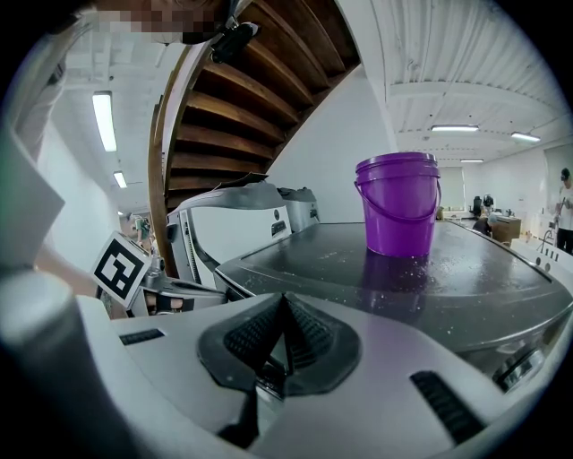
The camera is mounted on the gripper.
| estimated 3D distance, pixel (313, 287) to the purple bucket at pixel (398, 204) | 18.4 centimeters |
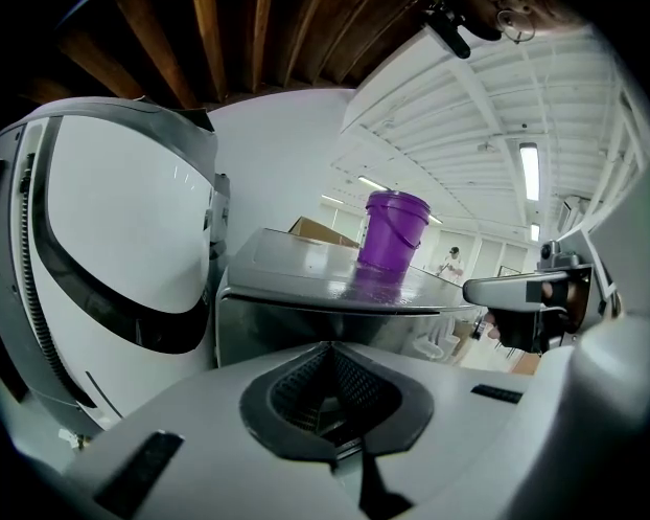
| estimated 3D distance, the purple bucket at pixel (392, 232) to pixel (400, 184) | 410.3 centimeters |
